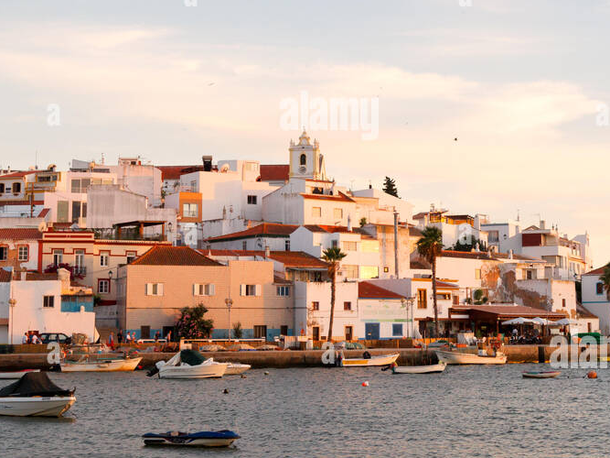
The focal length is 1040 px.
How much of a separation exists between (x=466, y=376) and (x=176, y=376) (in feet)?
74.5

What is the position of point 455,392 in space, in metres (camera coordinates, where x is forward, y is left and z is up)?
(64.63, -9.31, -10.02)

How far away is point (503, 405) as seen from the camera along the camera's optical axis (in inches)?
2202

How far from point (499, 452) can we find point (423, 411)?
49.3 feet

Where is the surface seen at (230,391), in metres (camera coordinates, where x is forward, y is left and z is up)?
(62.36, 4.42, -9.55)

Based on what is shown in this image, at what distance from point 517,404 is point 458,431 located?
1446cm

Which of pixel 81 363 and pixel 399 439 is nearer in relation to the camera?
pixel 399 439

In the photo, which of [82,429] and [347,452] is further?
[82,429]

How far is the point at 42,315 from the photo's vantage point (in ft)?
265

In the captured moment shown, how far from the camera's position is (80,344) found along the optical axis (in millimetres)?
80205

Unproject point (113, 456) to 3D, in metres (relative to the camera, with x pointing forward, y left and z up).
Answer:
(35.76, 6.42, -7.62)

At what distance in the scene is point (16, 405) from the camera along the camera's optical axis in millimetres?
48257

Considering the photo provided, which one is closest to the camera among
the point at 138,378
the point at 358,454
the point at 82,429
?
the point at 358,454

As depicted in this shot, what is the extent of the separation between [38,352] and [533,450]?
48853 mm

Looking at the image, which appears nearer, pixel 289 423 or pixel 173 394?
pixel 289 423

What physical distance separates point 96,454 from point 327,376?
4026 centimetres

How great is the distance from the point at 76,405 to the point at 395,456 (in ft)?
77.2

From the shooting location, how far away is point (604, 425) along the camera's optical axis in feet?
153

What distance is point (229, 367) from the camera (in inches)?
2992

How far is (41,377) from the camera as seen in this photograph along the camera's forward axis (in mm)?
49291

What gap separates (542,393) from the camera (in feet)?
214

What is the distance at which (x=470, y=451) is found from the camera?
3724 centimetres

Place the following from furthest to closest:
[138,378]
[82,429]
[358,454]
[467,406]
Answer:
[138,378], [467,406], [82,429], [358,454]
